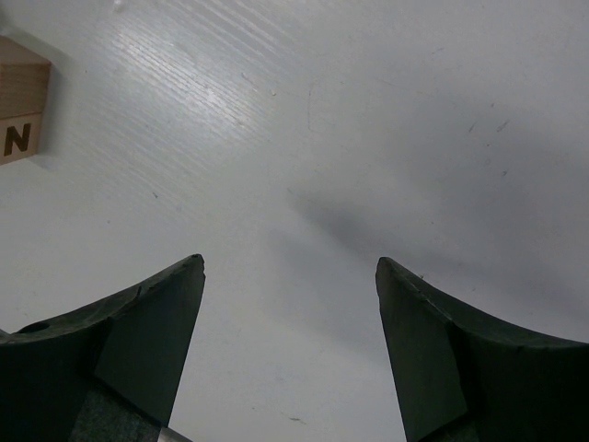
distance from camera to the pale tan block at (19, 131):
19.8 cm
L/R of the pale tan block at (19, 131) w.r.t. gripper:
Left
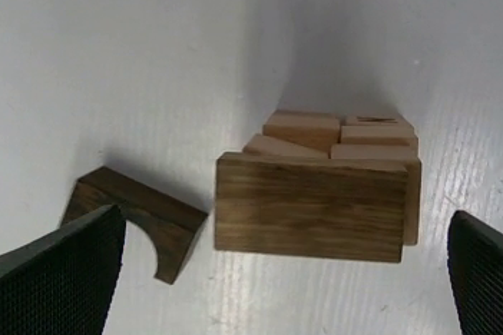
distance from camera to the brown block at (280, 205):
17.3 cm
L/R of the tan block at (400, 133) w.r.t. gripper:
Right
